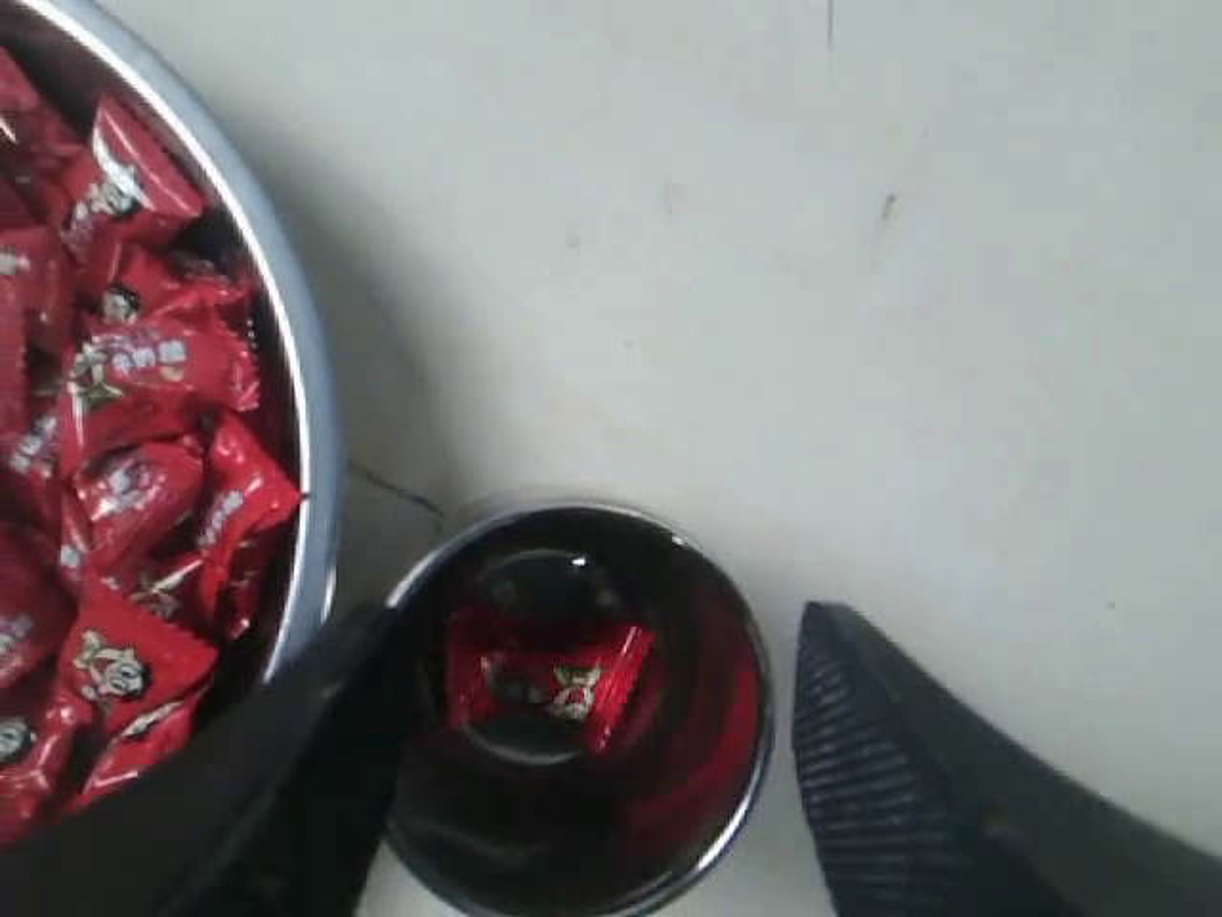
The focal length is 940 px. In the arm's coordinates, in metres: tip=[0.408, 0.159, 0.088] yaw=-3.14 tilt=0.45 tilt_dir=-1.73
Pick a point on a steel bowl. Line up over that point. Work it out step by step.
Steel bowl: at (73, 48)
Where the gripper would land: (563, 594)
Offset right in the image ≈ -0.103 m
Offset up in the image ≈ 0.110 m
Image right, in the arm's axes = (cos(yaw), sin(yaw)) = (cos(-3.14), sin(-3.14)) = (-1.000, -0.002)
Image up, in the arm's axes = (-sin(yaw), cos(yaw)) = (0.002, -1.000)
Move = offset right · image right + offset up · image up = -0.103 · (-1.000, -0.002) + 0.110 · (0.002, -1.000) = (0.103, -0.110) m
New position = tip + move = (0.408, 0.159) + (0.103, -0.110) = (0.511, 0.049) m
Length of the move = √(0.103² + (-0.110)²) = 0.151 m
Lined up to begin with (within 0.02 m)? 0.151 ≥ 0.02, so no
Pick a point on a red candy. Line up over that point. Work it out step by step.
Red candy: at (125, 190)
Where the gripper would land: (563, 594)
Offset right in the image ≈ -0.095 m
Offset up in the image ≈ 0.085 m
Image right, in the arm's axes = (cos(yaw), sin(yaw)) = (cos(-3.14), sin(-3.14)) = (-1.000, -0.002)
Image up, in the arm's axes = (-sin(yaw), cos(yaw)) = (0.002, -1.000)
Move = offset right · image right + offset up · image up = -0.095 · (-1.000, -0.002) + 0.085 · (0.002, -1.000) = (0.095, -0.085) m
New position = tip + move = (0.408, 0.159) + (0.095, -0.085) = (0.503, 0.074) m
Length of the move = √(0.095² + (-0.085)²) = 0.127 m
Lined up to begin with (within 0.02 m)? 0.127 ≥ 0.02, so no
